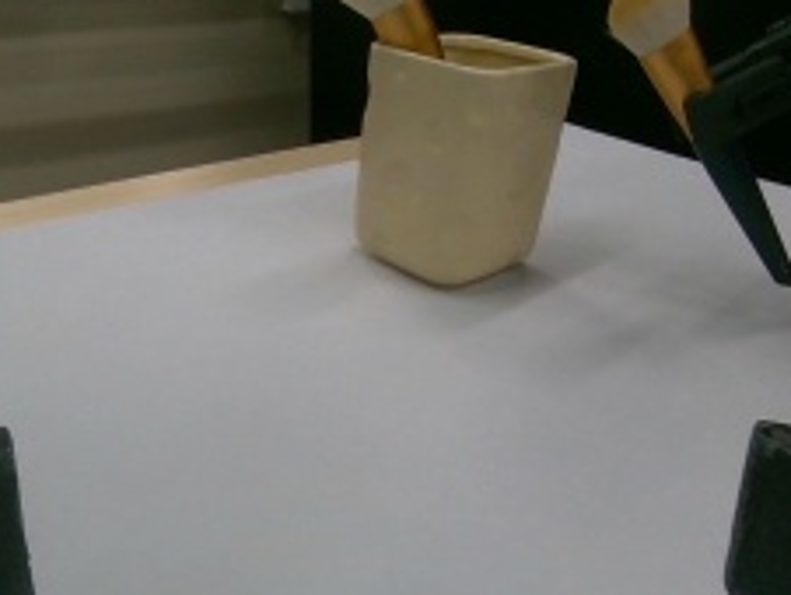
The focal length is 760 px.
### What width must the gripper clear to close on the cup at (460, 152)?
I'd estimate 0.099 meters.

